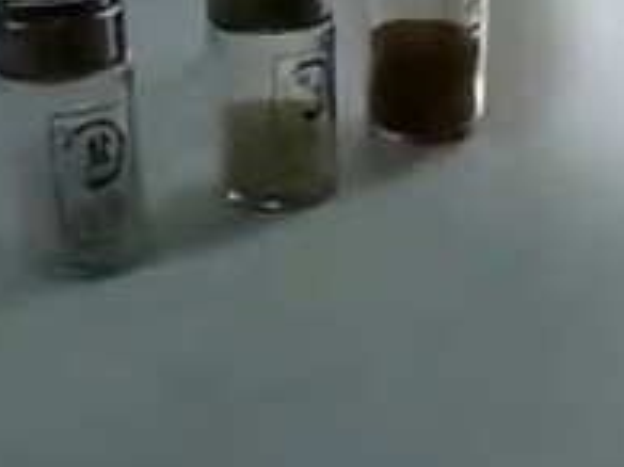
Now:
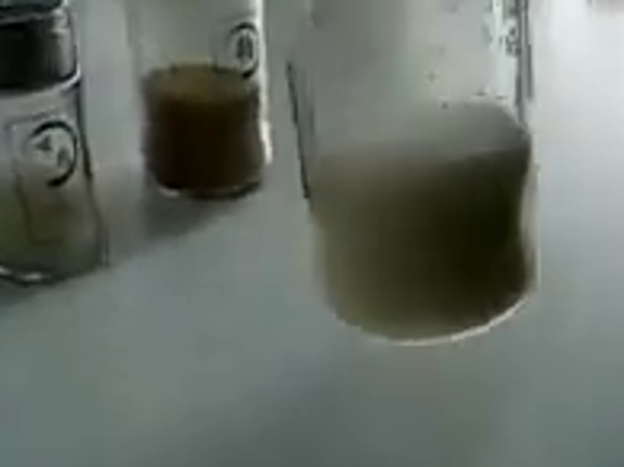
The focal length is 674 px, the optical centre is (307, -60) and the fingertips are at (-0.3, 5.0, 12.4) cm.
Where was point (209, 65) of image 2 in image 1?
[437, 20]
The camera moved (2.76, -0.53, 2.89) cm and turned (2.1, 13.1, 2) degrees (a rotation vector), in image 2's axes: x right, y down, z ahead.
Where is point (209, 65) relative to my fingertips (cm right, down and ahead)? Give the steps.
Match in image 1: (437, 20)
Lens distortion: small
Without the rotation = (437, 20) rotated by (-2.1, -13.1, -2) degrees = (285, 42)
Shift in x = 285 − 209 = 76 px
Pixels from centre = 285 − 307 = -22 px
Depth = (focal length × move right − pixels from centre × move ahead) ÷ shift = (674 × 2.76 − (-22) × 2.89) ÷ 76 = (1860.24 − (-63.58)) ÷ 76 = 1923.82 ÷ 76 = 25.3 cm
Right of the camera = (x − centre x) × depth ÷ focal length = (209 − 307) × 25.3 ÷ 674 = -3.7 cm
Down from the camera = (y − centre y) × depth ÷ focal length = (65 − (-60)) × 25.3 ÷ 674 = 4.7 cm
Offset = (right, down, depth) − fingertips = (-3.7, 4.7, 25.3) − (-0.3, 5.0, 12.4) = (-3.4, -0.3, 12.9) cm
Between the fingers? no
